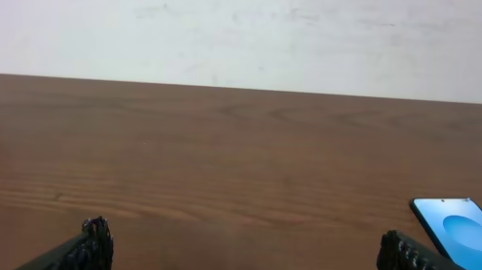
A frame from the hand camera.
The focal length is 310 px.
gripper tip distance to the phone at pixel [469, 239]: 317mm.
